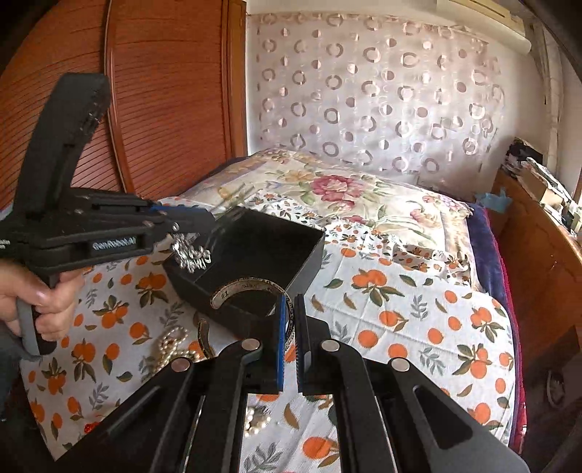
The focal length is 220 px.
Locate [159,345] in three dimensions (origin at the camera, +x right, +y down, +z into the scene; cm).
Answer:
(-13.2, 10.1, 18.3)

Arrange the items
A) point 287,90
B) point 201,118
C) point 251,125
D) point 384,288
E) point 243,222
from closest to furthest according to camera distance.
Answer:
point 384,288 < point 243,222 < point 201,118 < point 287,90 < point 251,125

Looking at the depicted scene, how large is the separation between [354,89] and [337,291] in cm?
192.1

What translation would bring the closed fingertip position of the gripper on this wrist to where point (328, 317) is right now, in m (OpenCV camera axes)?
(0.039, 0.038, 0.094)

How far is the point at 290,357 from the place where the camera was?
18.9cm

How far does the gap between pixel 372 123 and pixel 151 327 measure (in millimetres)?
2016

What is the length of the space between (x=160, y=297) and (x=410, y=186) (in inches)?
50.97

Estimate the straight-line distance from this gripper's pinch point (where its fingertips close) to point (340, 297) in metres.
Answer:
0.129

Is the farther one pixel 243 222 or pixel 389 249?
pixel 389 249

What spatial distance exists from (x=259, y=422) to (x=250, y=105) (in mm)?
2433

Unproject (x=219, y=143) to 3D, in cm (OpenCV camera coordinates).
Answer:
(-41.5, -60.1, 118.4)

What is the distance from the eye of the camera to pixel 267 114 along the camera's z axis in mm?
1954

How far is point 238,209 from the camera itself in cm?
28.0

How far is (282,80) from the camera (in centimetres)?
168.6

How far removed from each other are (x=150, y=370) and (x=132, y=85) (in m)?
0.983

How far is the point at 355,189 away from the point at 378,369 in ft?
3.545

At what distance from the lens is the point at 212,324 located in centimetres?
21.3

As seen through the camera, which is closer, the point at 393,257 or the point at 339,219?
the point at 393,257

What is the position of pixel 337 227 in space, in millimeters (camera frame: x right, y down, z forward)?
(167, -62, 780)

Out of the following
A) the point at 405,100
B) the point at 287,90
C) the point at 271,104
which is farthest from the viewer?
the point at 271,104

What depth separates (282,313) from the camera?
0.341ft

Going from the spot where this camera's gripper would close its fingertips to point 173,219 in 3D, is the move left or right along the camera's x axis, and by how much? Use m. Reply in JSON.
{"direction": "left", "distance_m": 0.082}

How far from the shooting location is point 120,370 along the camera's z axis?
155 millimetres

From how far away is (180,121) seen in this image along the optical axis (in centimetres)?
86.9

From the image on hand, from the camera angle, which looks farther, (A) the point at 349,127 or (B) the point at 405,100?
(A) the point at 349,127

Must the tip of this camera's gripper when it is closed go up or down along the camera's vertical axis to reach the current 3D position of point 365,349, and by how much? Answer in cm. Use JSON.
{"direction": "down", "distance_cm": 6.4}

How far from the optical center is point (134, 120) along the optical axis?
0.640m
